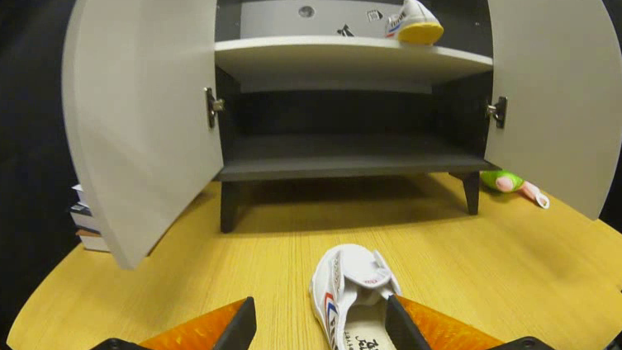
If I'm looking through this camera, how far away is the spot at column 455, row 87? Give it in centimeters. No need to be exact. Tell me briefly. 46 cm or so.
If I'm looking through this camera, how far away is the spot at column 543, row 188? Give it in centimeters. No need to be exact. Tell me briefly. 26 cm or so.
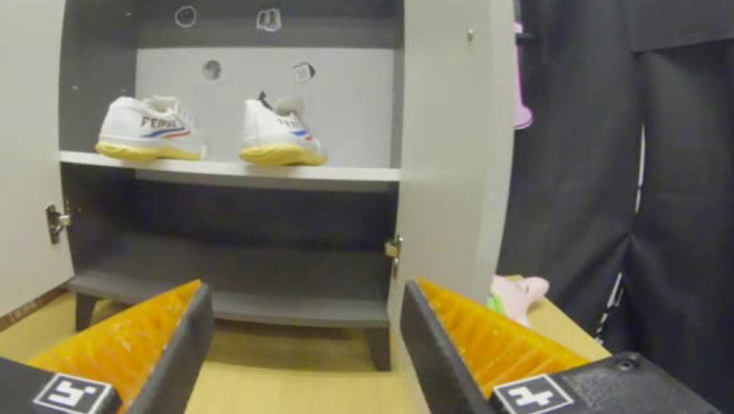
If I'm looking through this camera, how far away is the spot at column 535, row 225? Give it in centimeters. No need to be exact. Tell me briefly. 107 cm or so.
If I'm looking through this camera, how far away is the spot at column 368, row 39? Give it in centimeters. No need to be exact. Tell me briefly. 70 cm or so.
